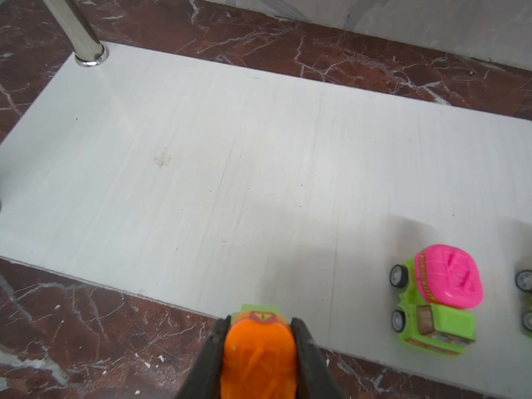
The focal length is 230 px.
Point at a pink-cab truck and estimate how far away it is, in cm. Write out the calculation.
Pixel: (434, 325)
Endpoints: (425, 350), (443, 245)
Span in pixels = √((443 - 425)² + (350 - 245)²) = 107 px
True span ≈ 5.3 cm
Depth = focal length · true span / span in pixels = 230 · 5.3 / 107 = 11.4 cm
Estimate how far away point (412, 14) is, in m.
0.33
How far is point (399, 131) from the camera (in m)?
0.19
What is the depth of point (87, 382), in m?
0.18
